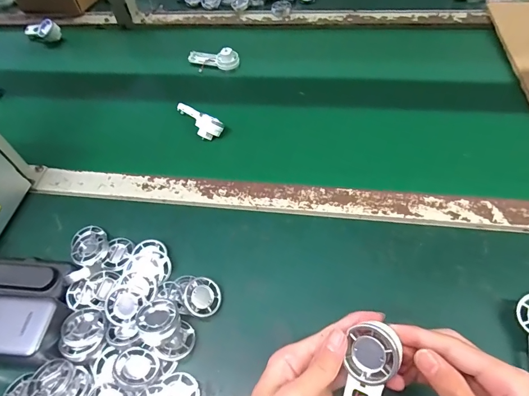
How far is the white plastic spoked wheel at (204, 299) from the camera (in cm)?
37.0
